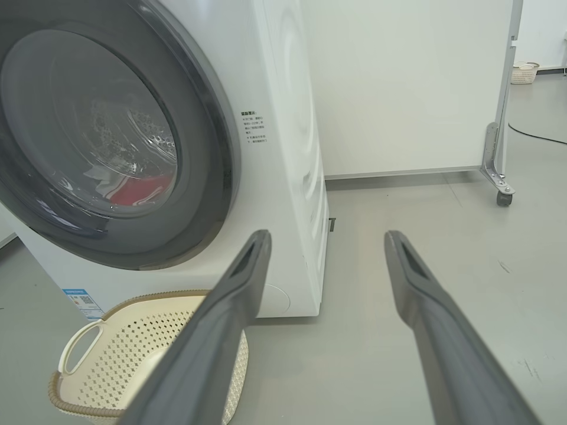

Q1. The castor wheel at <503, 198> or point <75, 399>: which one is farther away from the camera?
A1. The castor wheel at <503, 198>

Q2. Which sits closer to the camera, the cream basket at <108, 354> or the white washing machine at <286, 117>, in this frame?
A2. The white washing machine

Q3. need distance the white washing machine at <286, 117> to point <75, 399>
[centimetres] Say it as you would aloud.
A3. Fifty-four centimetres

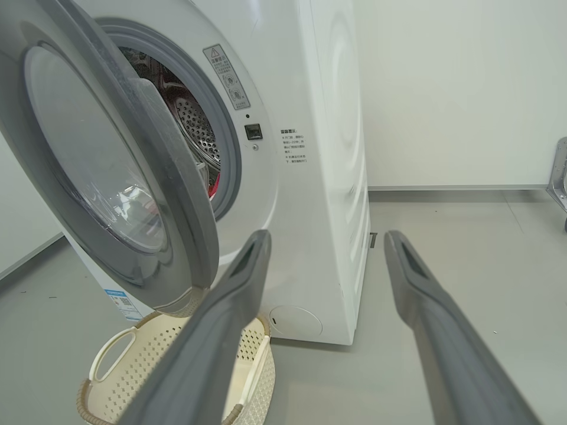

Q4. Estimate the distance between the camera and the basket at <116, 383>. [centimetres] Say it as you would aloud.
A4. Forty-nine centimetres

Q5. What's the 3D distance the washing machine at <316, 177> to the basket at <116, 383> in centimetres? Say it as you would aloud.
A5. Forty-nine centimetres

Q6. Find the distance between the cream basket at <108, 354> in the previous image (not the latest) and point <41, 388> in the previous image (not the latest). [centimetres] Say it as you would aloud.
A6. Twenty-one centimetres

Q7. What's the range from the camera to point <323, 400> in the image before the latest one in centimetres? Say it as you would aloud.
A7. Forty-five centimetres

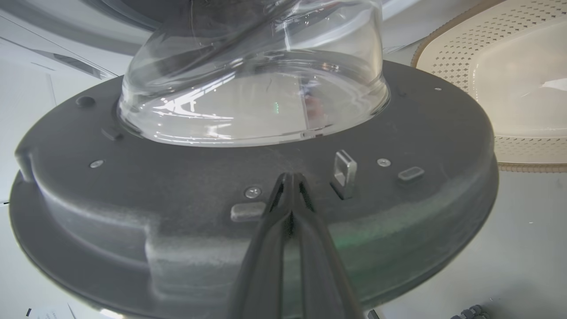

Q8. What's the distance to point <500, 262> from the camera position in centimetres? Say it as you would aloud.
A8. Thirty-eight centimetres

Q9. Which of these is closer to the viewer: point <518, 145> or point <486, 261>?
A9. Point <518, 145>

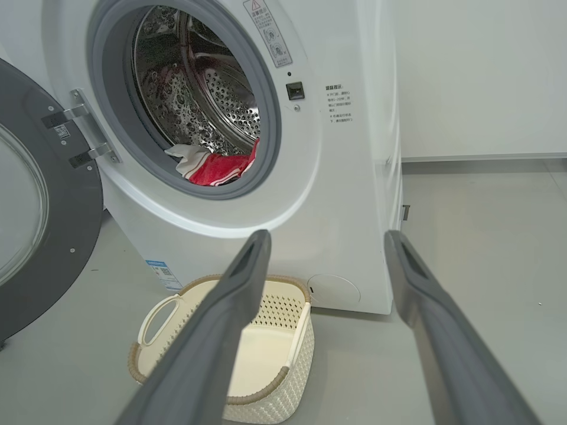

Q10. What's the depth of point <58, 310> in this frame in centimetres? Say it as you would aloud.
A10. Eighty-five centimetres

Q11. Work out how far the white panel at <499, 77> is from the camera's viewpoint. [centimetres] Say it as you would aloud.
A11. Seventy-three centimetres

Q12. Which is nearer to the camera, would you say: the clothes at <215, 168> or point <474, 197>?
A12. The clothes at <215, 168>

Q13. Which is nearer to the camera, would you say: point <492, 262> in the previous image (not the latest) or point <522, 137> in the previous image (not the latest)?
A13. Point <522, 137> in the previous image (not the latest)

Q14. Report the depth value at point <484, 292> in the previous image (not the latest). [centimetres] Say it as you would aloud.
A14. Forty centimetres

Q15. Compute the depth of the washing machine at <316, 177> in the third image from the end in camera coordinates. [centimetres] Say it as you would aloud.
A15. Thirty-eight centimetres

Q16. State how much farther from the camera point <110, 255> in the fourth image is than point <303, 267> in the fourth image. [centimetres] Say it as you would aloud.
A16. Fifty-three centimetres

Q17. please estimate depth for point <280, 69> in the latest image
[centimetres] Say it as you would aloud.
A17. Thirty-eight centimetres

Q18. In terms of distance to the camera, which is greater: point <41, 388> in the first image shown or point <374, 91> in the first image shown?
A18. Point <374, 91> in the first image shown

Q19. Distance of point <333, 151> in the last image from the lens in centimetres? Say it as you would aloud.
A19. Thirty-nine centimetres

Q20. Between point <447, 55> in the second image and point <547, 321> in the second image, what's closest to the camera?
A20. Point <547, 321> in the second image

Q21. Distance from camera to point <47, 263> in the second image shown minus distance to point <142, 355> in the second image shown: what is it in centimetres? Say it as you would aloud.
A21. Sixty-two centimetres

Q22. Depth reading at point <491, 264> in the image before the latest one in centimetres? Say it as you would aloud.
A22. Thirty-nine centimetres

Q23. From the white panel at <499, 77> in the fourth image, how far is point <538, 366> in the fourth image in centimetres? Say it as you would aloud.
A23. Seventy-two centimetres

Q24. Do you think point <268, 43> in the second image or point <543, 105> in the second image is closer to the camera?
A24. Point <268, 43> in the second image

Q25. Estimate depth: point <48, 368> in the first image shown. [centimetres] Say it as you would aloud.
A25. Sixty-four centimetres

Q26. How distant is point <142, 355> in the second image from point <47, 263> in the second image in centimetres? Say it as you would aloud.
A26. Ninety centimetres

